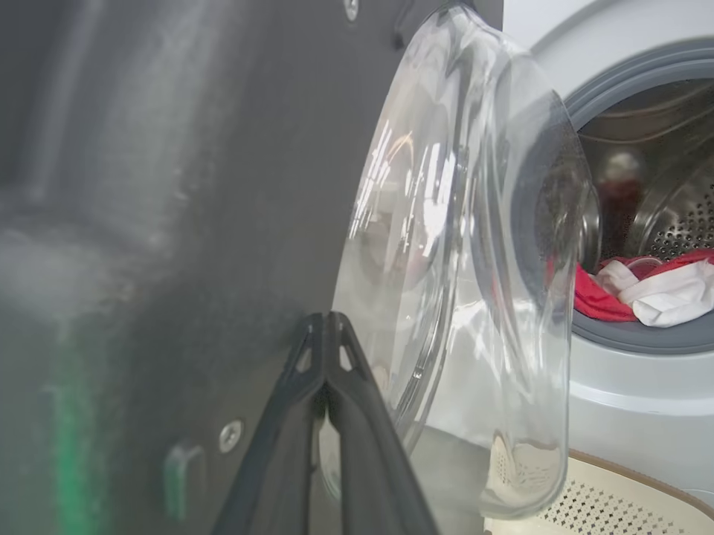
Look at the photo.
Which is farther out, pixel (x=593, y=414) or pixel (x=577, y=50)?
Pixel (x=593, y=414) sits farther back.

Which is farther out, pixel (x=657, y=317) or pixel (x=631, y=273)?
Pixel (x=631, y=273) sits farther back.

Report the depth value at pixel (x=586, y=479). Answer in centimeters.
It's roughly 53.5 cm from the lens.

